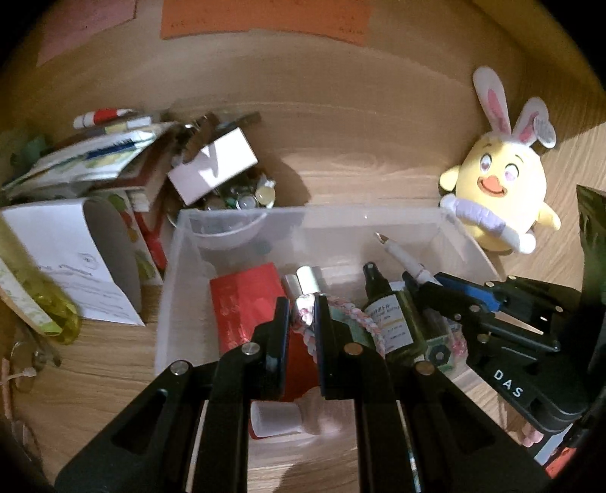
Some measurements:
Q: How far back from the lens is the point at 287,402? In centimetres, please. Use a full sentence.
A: The distance between the lens and the point at 287,402 is 10.7 cm.
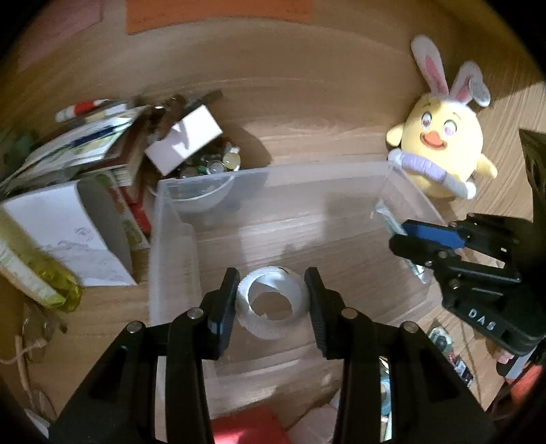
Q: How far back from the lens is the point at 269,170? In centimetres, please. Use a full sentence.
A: The distance between the lens and the point at 269,170 is 18.3 cm.
